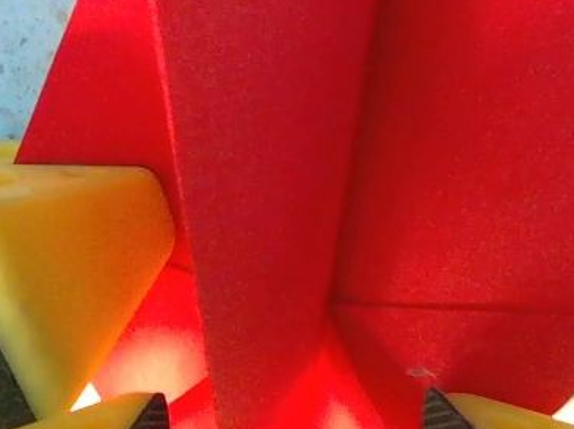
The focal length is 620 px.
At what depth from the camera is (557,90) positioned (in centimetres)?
8.6

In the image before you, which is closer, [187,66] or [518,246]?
[187,66]

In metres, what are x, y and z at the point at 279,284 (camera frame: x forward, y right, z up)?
(0.091, -0.001, -0.010)

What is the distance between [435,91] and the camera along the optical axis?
91mm

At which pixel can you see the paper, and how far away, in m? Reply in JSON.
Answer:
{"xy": [301, 49], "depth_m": 0.081}

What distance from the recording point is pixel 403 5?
0.09 meters

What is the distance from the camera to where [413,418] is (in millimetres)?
104

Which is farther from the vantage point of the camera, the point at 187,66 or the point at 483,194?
the point at 483,194

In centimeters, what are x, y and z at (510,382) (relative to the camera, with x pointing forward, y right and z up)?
(9.8, 3.5, -2.7)

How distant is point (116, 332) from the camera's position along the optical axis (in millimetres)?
95

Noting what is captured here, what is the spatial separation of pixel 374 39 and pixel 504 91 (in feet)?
0.07

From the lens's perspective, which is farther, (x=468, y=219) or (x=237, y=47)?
(x=468, y=219)

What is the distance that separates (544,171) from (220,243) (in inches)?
1.91

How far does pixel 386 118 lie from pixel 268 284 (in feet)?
0.10

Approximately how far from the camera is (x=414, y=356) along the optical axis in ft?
0.34

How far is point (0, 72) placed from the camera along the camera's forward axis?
0.444 feet

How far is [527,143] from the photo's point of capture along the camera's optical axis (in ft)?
0.29

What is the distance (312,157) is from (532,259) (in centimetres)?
3.7
